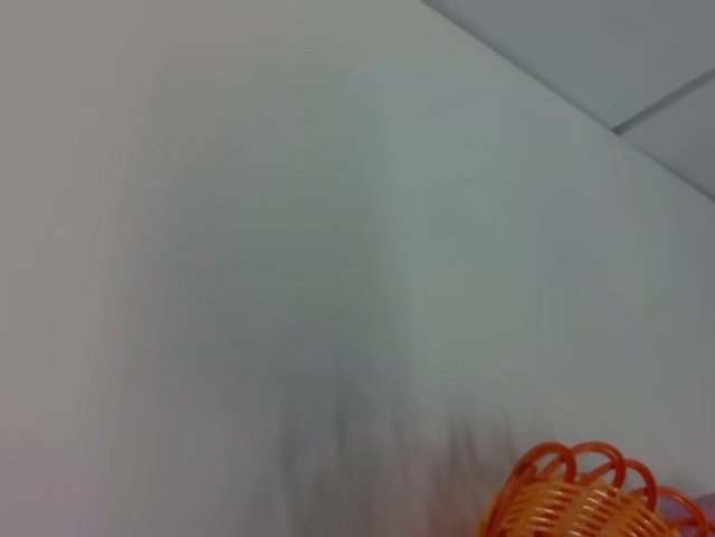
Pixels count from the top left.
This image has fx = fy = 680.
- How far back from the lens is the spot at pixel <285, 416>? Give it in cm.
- 21.1 centimeters from the camera.
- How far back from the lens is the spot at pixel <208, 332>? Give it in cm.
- 20.6 centimeters from the camera.
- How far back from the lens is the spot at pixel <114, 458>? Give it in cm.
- 17.3 centimeters from the camera.
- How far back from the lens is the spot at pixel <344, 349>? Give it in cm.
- 23.9 centimeters from the camera.
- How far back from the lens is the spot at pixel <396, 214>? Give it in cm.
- 29.2 centimeters from the camera.
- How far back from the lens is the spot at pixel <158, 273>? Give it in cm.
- 20.3 centimeters from the camera.
